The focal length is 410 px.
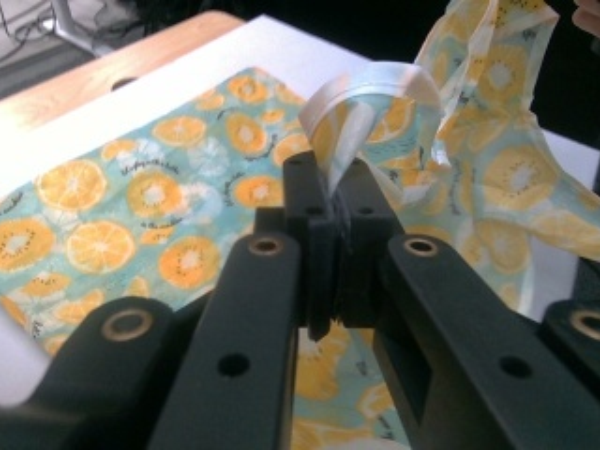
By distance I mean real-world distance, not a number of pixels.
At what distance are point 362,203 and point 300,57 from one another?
1.769 ft

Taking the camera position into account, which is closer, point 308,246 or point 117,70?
point 308,246

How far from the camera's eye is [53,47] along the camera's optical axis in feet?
5.464

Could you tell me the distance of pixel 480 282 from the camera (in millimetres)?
72

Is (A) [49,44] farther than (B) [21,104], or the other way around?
(A) [49,44]

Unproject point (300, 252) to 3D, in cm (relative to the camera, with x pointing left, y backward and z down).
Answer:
(0.0, -8.2, 0.5)

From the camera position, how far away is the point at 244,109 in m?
0.447

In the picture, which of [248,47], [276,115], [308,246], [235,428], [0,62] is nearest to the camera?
[235,428]

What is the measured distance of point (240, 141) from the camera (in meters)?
0.415

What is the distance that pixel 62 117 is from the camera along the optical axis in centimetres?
42.2

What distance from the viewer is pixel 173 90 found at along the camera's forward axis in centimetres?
47.8

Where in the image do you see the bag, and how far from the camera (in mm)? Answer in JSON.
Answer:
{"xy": [109, 209], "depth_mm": 338}

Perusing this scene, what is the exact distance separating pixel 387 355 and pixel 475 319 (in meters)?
0.026

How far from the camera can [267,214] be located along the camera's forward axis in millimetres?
103

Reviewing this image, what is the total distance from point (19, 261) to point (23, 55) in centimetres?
174.6

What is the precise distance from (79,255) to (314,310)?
27.0 centimetres

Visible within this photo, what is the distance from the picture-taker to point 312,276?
0.091 m

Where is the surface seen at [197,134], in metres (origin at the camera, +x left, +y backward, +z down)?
(0.104, -0.411, -0.092)
